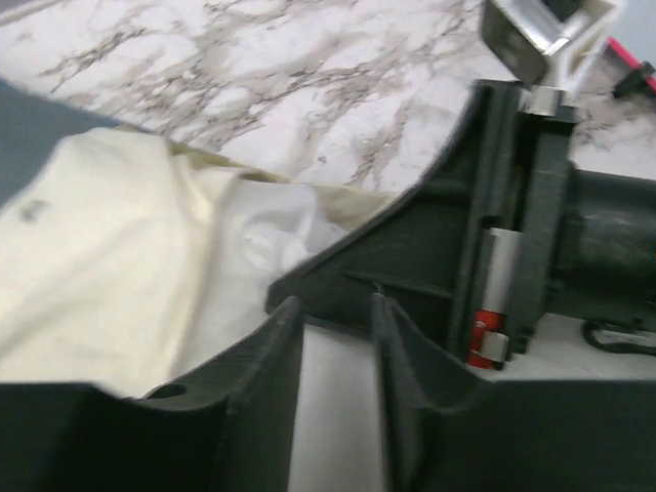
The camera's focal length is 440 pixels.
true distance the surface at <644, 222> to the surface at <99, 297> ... 24 cm
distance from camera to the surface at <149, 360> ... 22 cm
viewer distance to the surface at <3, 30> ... 44 cm
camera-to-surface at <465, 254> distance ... 15 cm
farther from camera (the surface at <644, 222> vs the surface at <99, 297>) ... The surface at <99, 297>
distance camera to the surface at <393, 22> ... 43 cm
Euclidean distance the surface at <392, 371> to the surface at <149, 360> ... 17 cm
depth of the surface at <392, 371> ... 8 cm
